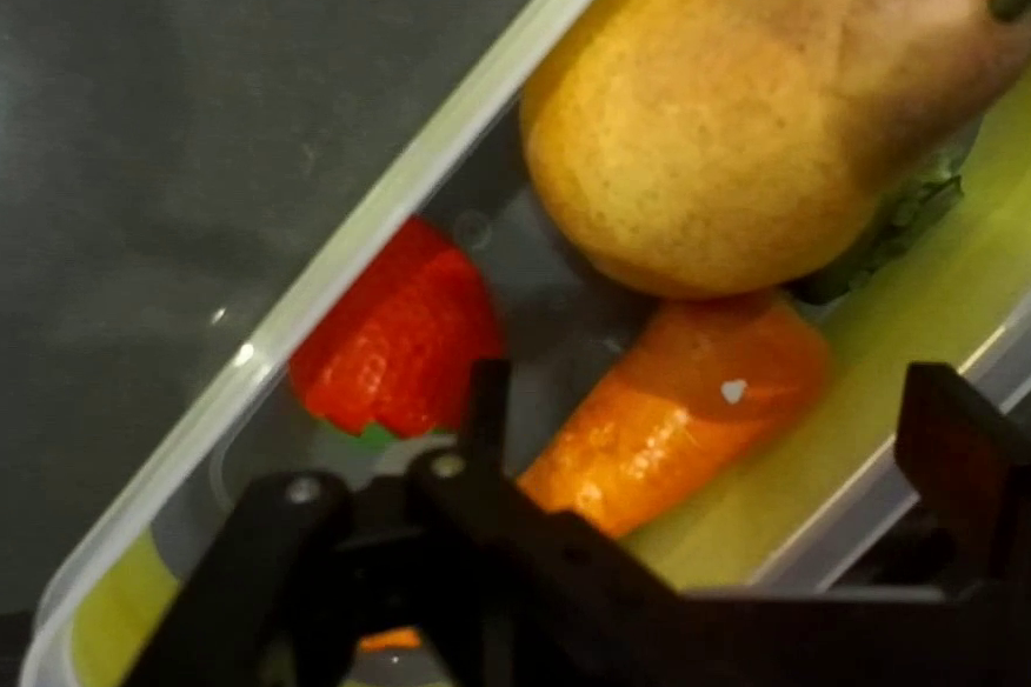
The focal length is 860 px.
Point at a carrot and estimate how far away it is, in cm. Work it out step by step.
Location: (676, 417)
Edge pixels: (619, 361), (731, 464)
Apparent size = √((731 − 619)² + (464 − 361)²) = 152 px
Physical size ≈ 3.3 cm
Distance = focal length × physical size / apparent size = 860 × 3.3 / 152 = 18.7 cm
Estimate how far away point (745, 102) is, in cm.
13.8
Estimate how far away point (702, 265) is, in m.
0.16
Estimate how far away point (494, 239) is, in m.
0.20
